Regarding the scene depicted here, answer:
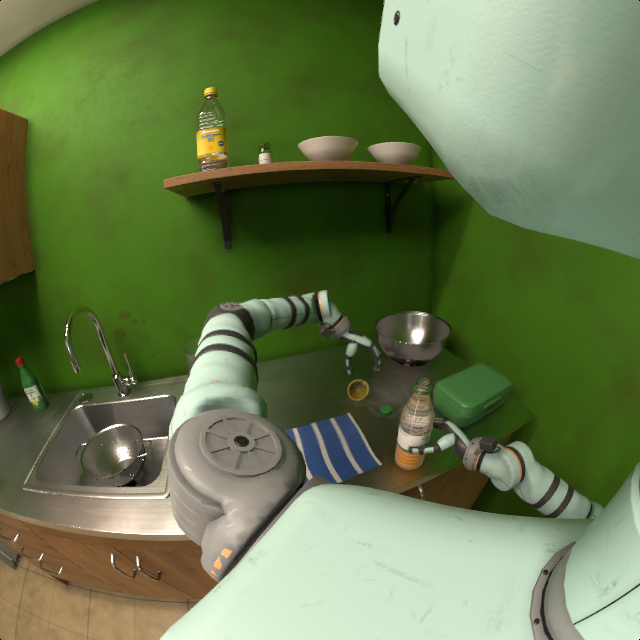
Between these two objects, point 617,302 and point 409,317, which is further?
point 409,317

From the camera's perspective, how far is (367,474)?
493 millimetres

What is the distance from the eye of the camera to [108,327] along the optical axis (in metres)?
0.76

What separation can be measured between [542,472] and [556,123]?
517mm

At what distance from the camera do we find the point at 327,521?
104 mm

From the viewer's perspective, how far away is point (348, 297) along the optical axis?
98.0 cm

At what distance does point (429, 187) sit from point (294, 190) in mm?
530

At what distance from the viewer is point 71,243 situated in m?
0.62

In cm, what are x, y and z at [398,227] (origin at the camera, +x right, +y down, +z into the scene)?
(29.0, -34.2, 93.8)

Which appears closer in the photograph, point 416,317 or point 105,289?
point 105,289

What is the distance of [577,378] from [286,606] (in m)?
0.80

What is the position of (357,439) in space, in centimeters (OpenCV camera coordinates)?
(8.7, 27.8, 58.9)

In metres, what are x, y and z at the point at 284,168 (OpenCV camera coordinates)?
(-0.081, -0.346, 0.553)

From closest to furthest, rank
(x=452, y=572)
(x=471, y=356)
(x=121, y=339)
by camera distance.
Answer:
1. (x=452, y=572)
2. (x=121, y=339)
3. (x=471, y=356)

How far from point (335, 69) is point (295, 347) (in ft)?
3.40

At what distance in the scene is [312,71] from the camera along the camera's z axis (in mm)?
651

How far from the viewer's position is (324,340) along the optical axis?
1.01 m

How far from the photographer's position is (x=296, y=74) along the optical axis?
0.64 m

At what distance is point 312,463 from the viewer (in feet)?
1.75

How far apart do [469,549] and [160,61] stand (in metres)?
1.20

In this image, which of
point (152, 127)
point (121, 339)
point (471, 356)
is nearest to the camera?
point (152, 127)

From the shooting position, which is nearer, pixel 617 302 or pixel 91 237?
pixel 617 302

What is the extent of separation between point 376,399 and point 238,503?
0.64m
